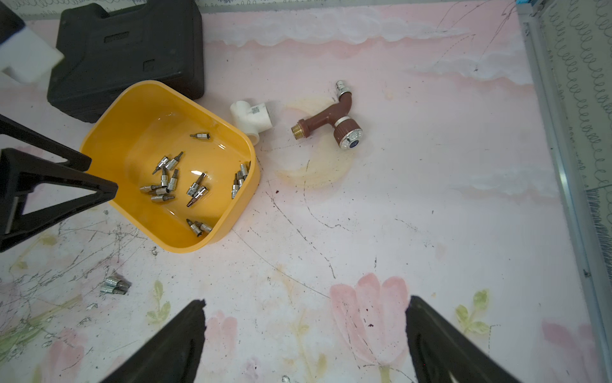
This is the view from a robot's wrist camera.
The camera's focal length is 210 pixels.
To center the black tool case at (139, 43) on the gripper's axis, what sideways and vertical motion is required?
left: 265 millimeters / up: 127 millimeters

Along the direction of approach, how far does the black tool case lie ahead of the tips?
335 millimeters

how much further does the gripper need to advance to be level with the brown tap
271 millimeters

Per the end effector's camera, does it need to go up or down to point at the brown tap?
up

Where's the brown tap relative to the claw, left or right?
right

